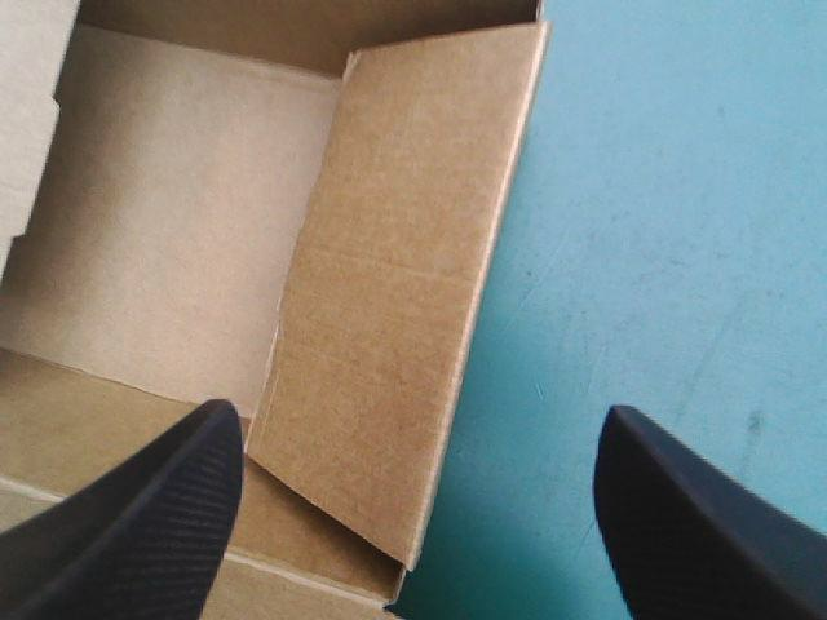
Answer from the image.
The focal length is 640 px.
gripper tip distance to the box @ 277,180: 0.23m
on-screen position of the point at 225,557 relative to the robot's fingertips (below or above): below
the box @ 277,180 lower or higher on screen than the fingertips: higher
